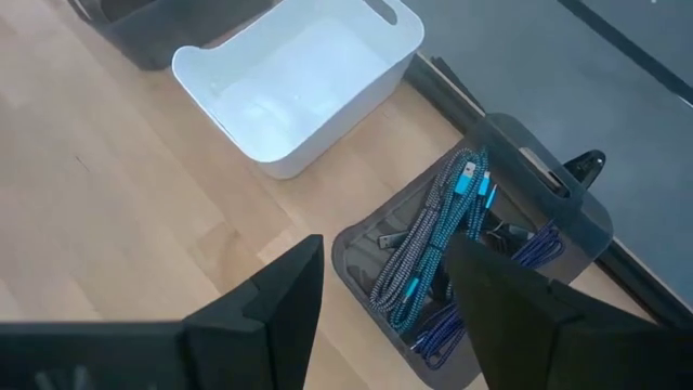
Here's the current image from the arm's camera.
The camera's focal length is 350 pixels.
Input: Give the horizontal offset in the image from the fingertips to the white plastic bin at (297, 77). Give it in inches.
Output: Left by 2.4 in.
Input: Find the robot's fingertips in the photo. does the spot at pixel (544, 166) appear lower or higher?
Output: Higher.
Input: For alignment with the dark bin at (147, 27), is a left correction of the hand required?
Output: Yes.
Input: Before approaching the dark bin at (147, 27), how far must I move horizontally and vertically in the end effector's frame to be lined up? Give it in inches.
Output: Left by 7.7 in; up by 3.5 in.
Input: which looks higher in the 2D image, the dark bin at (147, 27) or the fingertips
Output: The dark bin at (147, 27).
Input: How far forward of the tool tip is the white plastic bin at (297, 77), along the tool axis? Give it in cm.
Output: About 30.5 cm.
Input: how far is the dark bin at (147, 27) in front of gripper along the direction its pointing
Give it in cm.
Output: About 26.7 cm.
